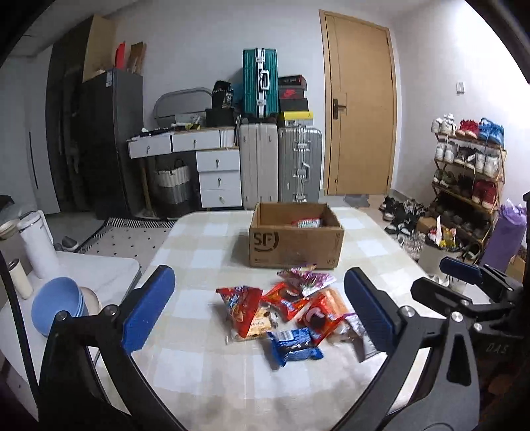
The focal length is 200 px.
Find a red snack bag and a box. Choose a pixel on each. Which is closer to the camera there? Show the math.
Red snack bag: pixel (241, 300), depth: about 35.7 cm
Box: pixel (277, 244), depth: about 49.4 cm
Comparison: 35.7 < 49.4
Answer: red snack bag
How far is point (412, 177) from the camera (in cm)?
224.5
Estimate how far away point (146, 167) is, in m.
2.02
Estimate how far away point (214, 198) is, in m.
2.00
